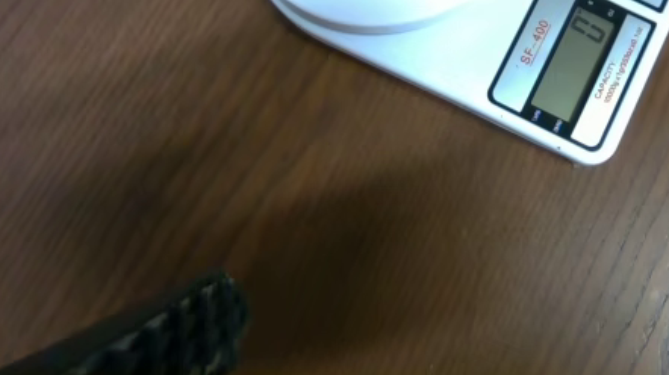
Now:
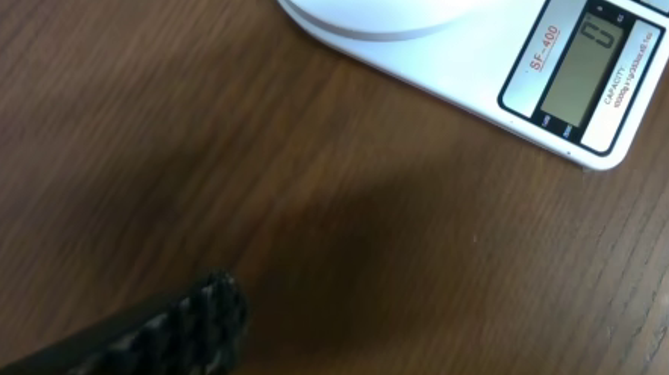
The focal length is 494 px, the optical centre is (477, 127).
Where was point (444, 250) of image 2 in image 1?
[434, 245]
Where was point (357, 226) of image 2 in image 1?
[347, 221]
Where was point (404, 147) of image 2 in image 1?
[394, 142]
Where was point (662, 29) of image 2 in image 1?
[652, 24]
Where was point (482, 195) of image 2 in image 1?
[472, 190]
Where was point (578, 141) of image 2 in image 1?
[569, 136]
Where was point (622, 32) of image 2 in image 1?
[613, 27]
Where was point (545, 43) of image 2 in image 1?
[536, 37]
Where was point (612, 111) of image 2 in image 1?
[602, 105]
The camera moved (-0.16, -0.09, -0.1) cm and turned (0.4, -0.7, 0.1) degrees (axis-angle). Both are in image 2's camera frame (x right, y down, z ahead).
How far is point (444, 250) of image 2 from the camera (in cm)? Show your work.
Match in image 1: (434, 245)
Lens distortion: small
Without the rotation = (434, 245) rotated by (-0.4, 0.7, -0.1) degrees = (440, 249)
Parallax in x = 440 - 444 = -4 px, too small to triangulate
Depth by eye ~ 22.8 cm
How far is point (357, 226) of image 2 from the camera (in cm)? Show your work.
Match in image 1: (347, 221)
Lens distortion: small
Without the rotation = (347, 221) rotated by (-0.4, 0.7, -0.1) degrees = (353, 224)
Parallax in x = 353 - 357 = -4 px, too small to triangulate
Depth by eye ~ 23.4 cm
